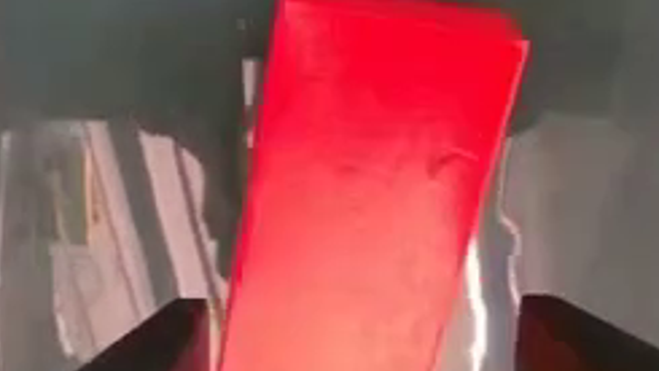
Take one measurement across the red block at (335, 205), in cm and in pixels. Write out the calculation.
Actual size ≈ 3.0 cm
Opposite edges: (248, 190), (476, 231)
Size in pixels = √((476 - 248)² + (231 - 190)²) = 232 px
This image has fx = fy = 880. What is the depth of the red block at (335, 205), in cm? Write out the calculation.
Depth = focal length · actual size / size in pixels = 880 · 3.0 / 232 = 11.4 cm
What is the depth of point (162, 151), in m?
0.13
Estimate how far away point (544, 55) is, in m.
0.12
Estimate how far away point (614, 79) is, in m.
0.13
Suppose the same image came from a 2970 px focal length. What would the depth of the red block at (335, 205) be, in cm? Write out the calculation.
Depth = focal length · actual size / size in pixels = 2970 · 3.0 / 232 = 38.4 cm
